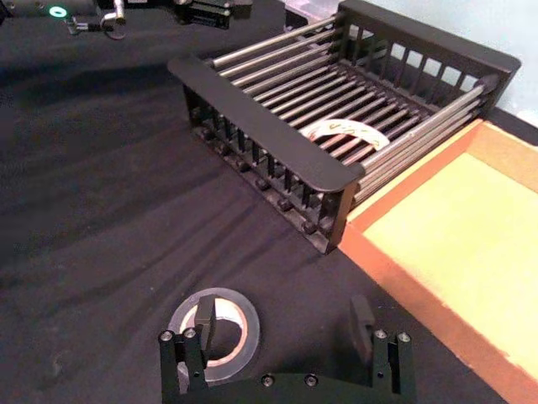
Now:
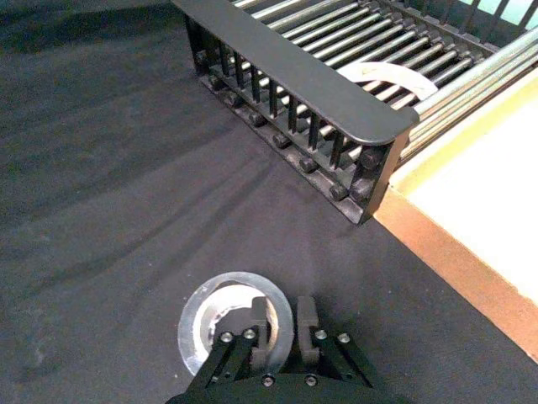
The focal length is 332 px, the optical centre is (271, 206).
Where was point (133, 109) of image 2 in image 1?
[136, 156]
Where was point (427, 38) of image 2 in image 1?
[384, 98]
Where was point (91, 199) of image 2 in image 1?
[100, 233]
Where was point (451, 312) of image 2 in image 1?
[398, 324]
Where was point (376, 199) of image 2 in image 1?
[337, 233]
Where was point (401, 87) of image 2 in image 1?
[361, 140]
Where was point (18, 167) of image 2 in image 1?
[35, 206]
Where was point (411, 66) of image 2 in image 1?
[369, 122]
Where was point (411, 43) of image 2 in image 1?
[370, 102]
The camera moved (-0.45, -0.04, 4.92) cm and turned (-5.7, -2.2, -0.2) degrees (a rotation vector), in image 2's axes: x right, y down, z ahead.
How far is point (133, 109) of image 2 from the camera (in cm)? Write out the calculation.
In image 1: (136, 156)
Lens distortion: small
With the camera's turn undone = (136, 156) rotated by (5.7, 2.2, 0.2) degrees = (148, 122)
Shift in x = 148 - 133 = 15 px
Pixels from centre = 148 - 271 = -123 px
Depth = (focal length * move right - pixels from centre * move ahead) / shift = (332 * (-0.45) - (-123) * 4.92) / 15 = (-149.4 - (-605.16)) / 15 = 455.76 / 15 = 30.4 cm
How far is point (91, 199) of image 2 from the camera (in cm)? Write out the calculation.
In image 1: (100, 233)
Lens distortion: small
With the camera's turn undone = (100, 233) rotated by (5.7, 2.2, 0.2) degrees = (116, 199)
Shift in x = 116 - 91 = 25 px
Pixels from centre = 116 - 271 = -155 px
Depth = (focal length * move right - pixels from centre * move ahead) / shift = (332 * (-0.45) - (-155) * 4.92) / 25 = (-149.4 - (-762.6)) / 25 = 613.2 / 25 = 24.5 cm
